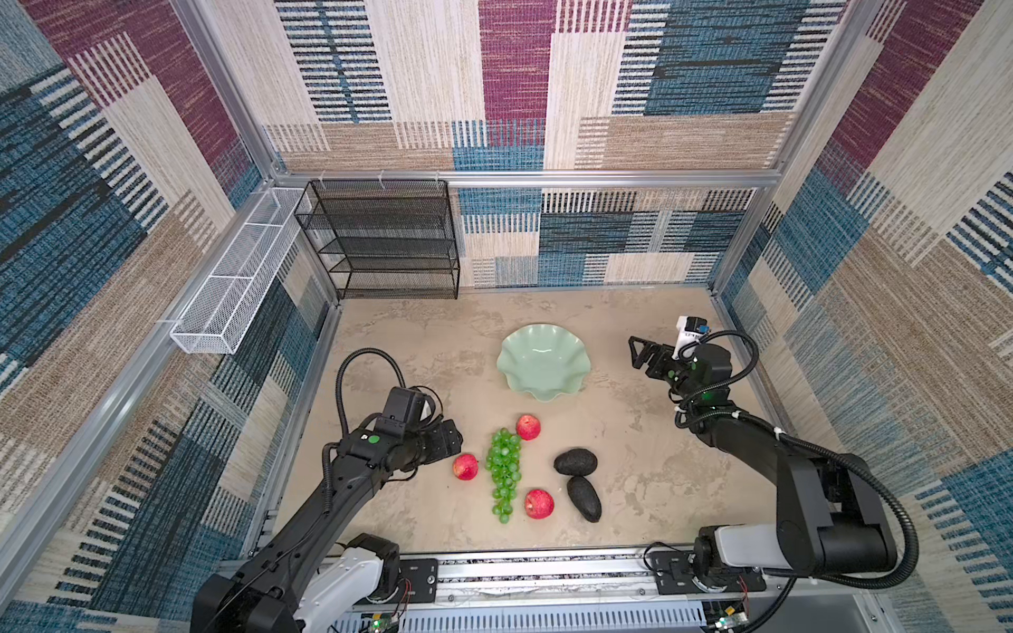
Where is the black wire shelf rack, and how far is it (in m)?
(375, 239), 1.129 m
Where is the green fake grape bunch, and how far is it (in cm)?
(504, 460), 85.1 cm
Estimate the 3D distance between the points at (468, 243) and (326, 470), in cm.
77.3
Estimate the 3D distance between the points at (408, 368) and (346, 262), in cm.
36.5
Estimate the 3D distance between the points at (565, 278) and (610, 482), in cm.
63.0
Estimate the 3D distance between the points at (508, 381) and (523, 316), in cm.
27.2
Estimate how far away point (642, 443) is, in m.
0.928
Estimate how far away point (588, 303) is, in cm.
120.0
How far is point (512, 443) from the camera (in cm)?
88.2
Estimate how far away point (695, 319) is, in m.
0.782
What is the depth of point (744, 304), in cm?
114.8
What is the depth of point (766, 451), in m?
0.535
